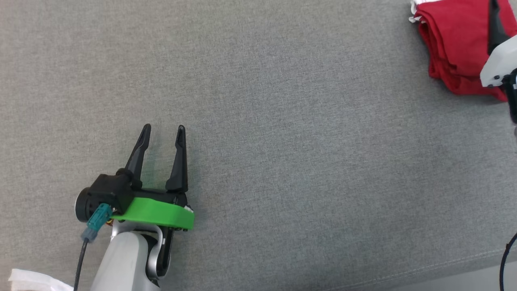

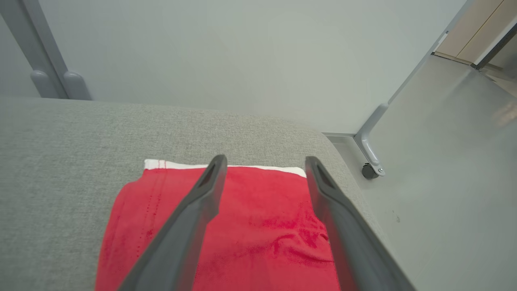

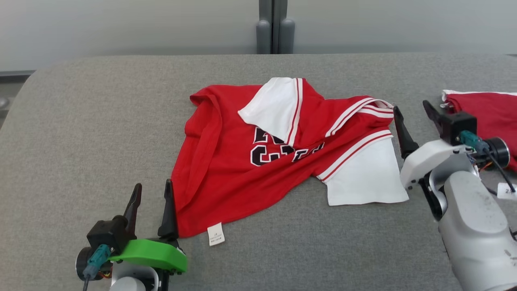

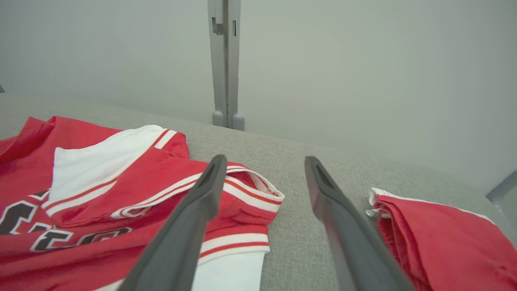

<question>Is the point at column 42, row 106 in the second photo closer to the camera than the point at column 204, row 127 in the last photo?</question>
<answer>yes</answer>
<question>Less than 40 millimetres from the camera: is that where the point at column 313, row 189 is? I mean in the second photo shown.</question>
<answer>no</answer>
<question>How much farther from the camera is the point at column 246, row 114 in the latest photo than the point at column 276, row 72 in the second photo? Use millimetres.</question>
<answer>96</answer>
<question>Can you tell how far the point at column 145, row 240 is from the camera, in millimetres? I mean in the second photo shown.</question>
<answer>109</answer>
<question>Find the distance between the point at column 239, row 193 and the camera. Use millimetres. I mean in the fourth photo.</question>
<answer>184</answer>
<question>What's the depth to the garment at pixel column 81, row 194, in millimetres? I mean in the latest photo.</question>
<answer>185</answer>
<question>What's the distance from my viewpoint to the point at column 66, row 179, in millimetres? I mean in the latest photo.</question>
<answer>198</answer>
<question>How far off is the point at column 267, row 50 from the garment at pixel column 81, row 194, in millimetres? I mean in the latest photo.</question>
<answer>488</answer>
